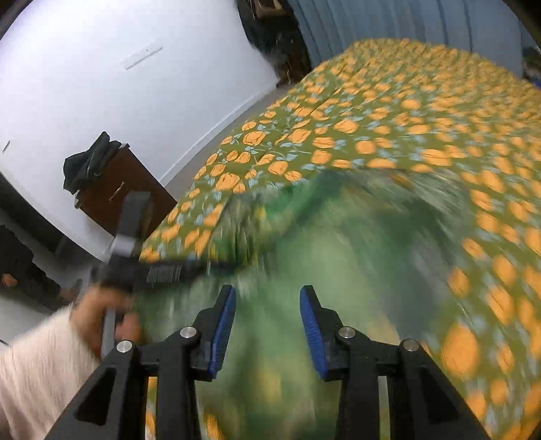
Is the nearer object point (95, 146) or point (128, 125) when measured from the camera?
point (95, 146)

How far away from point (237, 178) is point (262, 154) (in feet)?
0.25

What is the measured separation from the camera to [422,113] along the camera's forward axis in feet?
1.18

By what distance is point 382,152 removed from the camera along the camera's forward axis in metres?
0.33

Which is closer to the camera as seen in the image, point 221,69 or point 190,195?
point 190,195

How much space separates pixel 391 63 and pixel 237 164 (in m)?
0.74

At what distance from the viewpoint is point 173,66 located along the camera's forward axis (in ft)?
4.15

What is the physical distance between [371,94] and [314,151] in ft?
0.97

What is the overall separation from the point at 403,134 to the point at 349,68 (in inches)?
18.30

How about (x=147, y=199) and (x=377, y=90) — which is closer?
(x=147, y=199)

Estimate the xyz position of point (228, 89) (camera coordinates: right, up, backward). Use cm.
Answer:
(-37.8, 119.9, -172.4)

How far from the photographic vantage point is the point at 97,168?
2.518 feet

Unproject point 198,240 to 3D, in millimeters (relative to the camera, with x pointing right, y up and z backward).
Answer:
(-122, -34, -356)

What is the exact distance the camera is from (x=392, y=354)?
0.06 metres

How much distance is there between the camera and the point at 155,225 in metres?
1.10

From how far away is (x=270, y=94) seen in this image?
202.0cm

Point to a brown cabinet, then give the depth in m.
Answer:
(125, 189), 0.931 m

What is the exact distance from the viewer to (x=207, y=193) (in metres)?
0.43
